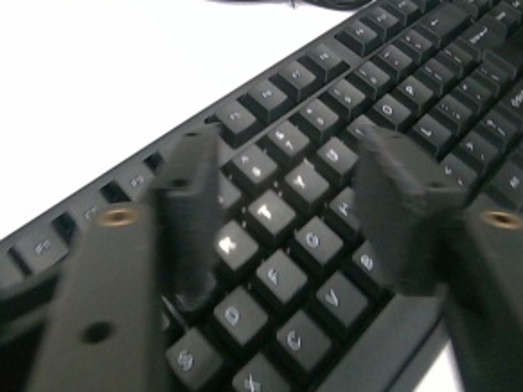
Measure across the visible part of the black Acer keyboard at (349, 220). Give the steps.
Real span ~ 13.0 cm
Endpoints: (257, 77), (435, 353)
Span in pixels = sqrt((435 - 257)**2 + (353 - 77)**2) = 328 px
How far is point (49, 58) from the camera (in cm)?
19.5
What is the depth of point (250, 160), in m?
0.150
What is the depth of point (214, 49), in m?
0.210
